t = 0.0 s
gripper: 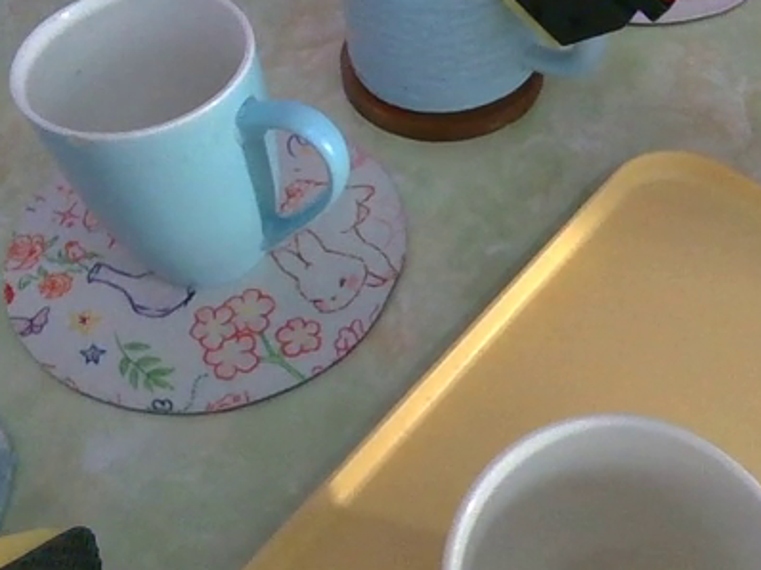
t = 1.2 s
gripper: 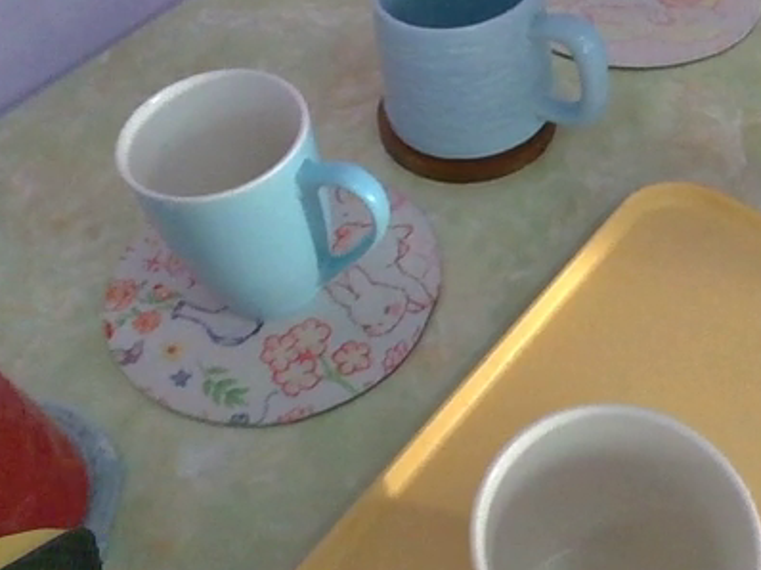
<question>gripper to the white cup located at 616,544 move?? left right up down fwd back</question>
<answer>Estimate: 2 inches to the right, 6 inches down and 6 inches forward.</answer>
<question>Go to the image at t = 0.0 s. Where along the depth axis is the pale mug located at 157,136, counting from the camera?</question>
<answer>9 inches or so.</answer>
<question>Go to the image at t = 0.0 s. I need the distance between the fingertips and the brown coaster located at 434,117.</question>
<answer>Roughly 12 inches.</answer>
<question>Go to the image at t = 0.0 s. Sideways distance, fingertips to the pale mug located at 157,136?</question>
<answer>Approximately 4 inches to the left.</answer>
